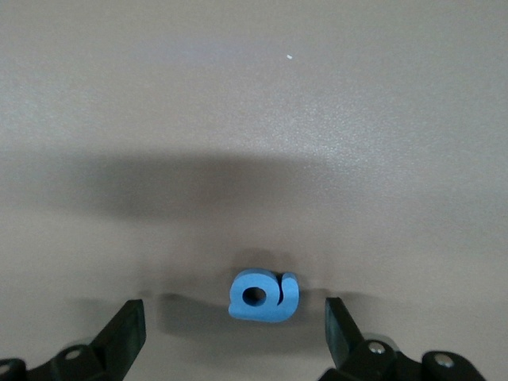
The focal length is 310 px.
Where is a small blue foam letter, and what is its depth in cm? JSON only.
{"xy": [259, 299], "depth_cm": 15.1}
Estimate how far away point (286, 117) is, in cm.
14.2
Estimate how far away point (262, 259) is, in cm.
14.9
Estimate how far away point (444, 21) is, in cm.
13.7
